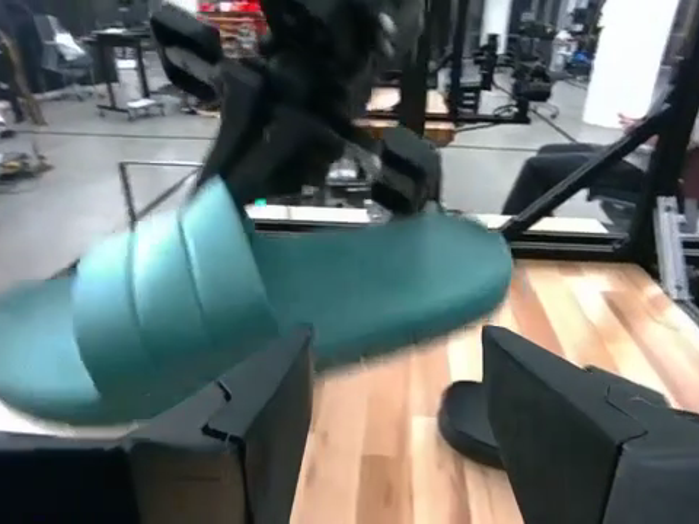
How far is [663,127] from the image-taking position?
0.656 m

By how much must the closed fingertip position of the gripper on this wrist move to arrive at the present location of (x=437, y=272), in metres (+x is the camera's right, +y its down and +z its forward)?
(0.032, -0.014, 0.135)

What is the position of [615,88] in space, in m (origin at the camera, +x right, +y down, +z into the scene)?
(2.763, -1.809, 4.804)

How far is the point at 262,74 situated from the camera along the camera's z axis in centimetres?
25.8

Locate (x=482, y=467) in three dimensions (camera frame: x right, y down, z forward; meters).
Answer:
(0.117, 0.182, 0.409)

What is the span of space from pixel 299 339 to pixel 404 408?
0.408 m

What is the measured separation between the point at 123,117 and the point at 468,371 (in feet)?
20.430

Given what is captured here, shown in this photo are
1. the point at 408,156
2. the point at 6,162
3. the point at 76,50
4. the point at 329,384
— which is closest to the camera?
the point at 408,156

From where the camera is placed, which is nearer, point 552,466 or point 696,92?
point 552,466

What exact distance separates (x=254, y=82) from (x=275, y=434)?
0.218 meters

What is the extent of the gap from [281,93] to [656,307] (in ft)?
2.041

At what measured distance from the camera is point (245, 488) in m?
0.062

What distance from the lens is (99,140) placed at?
5.053m

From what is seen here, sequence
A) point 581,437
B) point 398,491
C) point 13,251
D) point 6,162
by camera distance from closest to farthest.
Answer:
point 581,437
point 398,491
point 13,251
point 6,162

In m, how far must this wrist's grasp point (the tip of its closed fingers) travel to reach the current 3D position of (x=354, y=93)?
0.201

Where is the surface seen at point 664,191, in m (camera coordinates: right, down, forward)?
(0.478, -0.107, 0.697)

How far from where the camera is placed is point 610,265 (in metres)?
0.756

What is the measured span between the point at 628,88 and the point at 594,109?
1.182ft

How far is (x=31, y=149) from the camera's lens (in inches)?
175.22

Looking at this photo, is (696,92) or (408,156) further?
(696,92)

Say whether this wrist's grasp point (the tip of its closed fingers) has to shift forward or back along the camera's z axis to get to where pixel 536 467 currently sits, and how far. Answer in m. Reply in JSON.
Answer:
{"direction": "back", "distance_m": 0.031}

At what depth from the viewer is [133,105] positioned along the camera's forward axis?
5.491 meters

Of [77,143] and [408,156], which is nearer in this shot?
[408,156]

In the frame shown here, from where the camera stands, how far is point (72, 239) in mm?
2941

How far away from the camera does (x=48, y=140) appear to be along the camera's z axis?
504.5 cm

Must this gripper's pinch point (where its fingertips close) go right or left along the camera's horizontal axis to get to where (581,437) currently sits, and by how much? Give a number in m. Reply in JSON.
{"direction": "right", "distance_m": 0.019}

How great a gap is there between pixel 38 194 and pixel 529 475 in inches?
170.97
